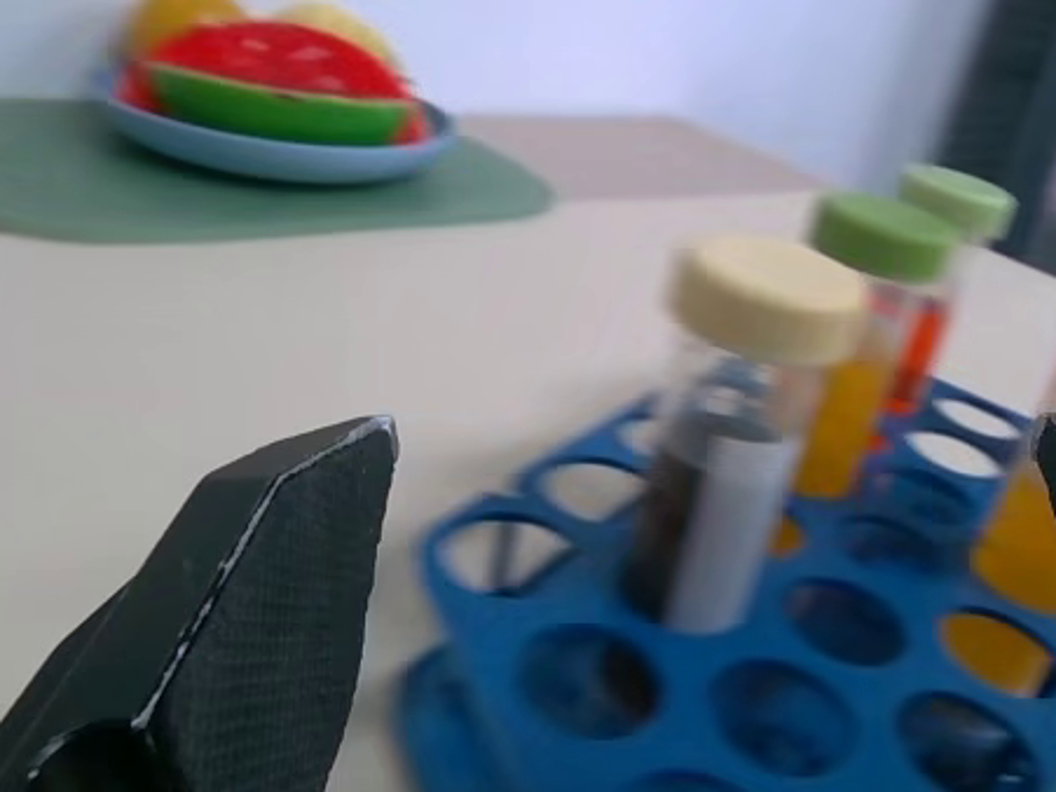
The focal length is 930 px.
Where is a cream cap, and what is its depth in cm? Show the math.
Pixel: (769, 301)
Edges: (676, 268), (861, 330)
Span in pixels = √((861 - 676)² + (330 - 268)²) = 195 px
Physical span ≈ 3.6 cm
Distance = focal length · physical span / span in pixels = 930 · 3.6 / 195 = 17.2 cm
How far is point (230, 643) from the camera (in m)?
0.065
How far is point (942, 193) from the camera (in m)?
0.274
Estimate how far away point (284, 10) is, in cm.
57.9
